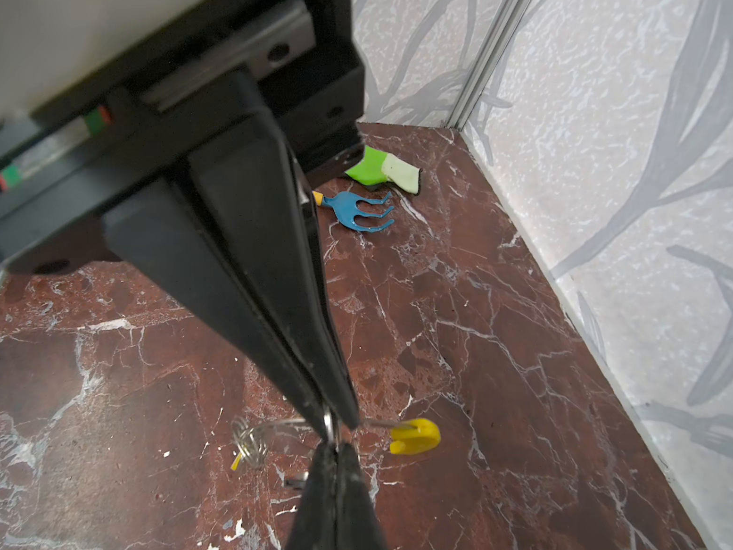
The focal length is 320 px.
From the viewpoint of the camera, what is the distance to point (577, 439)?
1.297 ft

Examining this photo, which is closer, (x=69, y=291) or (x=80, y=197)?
(x=80, y=197)

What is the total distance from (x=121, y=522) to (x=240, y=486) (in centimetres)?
9.3

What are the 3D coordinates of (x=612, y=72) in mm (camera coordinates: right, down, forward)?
(332, -260, 479)

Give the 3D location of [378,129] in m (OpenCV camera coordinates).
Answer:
(0.018, -0.271, 0.641)

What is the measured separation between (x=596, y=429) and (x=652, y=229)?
244 millimetres

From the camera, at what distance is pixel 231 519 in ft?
0.85

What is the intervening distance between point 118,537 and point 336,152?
32.2cm

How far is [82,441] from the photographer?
0.25m

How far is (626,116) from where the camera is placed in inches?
18.33

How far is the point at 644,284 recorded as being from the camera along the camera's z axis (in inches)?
17.86

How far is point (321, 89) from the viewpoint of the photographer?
3.47 inches

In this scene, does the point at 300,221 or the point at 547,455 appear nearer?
the point at 300,221

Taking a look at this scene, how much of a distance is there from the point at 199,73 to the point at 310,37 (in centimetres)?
2.8

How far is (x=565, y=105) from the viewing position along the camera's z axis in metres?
0.54

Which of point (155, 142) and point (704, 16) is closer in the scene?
point (155, 142)

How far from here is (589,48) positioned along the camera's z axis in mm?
504

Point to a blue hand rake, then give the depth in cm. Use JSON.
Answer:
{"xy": [359, 212], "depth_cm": 49.2}
